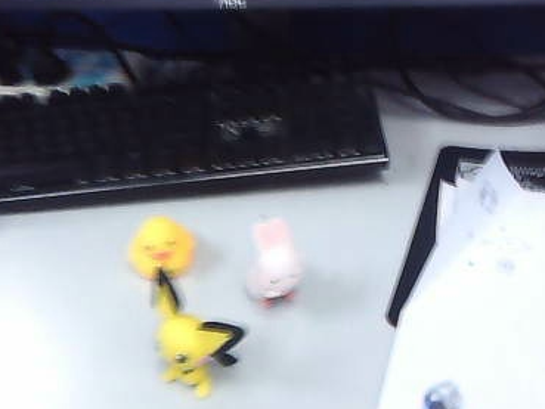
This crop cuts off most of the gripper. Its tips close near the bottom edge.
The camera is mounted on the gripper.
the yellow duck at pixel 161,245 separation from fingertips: 36.4 cm.
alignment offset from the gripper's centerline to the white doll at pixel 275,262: 1.6 cm to the right; 18.9 cm down.
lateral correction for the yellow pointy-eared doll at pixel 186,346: Left.
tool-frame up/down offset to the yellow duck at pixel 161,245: 21.6 cm down.
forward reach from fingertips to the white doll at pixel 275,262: 24.2 cm.
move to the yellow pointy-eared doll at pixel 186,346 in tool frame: 3.2 cm to the left; 20.6 cm down; 19.2 cm forward.
